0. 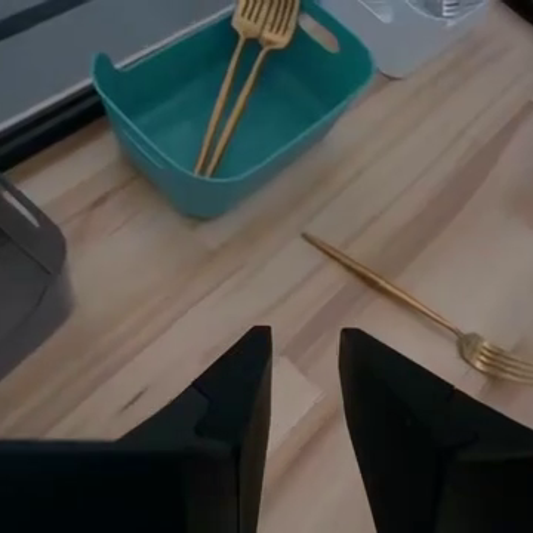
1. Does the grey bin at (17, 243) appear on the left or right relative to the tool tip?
left
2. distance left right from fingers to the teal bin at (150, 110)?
left by 0.114 metres
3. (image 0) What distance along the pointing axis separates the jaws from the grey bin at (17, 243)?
approximately 0.238 metres
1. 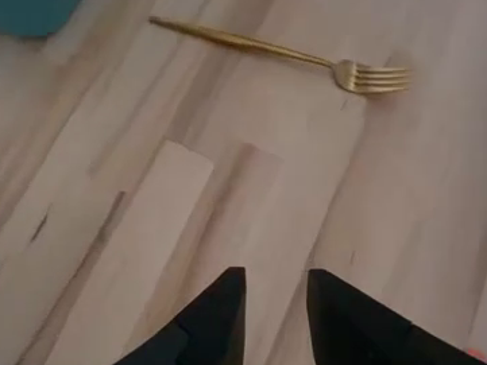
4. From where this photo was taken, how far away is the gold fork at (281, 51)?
approximately 0.358 metres
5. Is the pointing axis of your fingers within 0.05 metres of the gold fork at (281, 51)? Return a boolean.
false
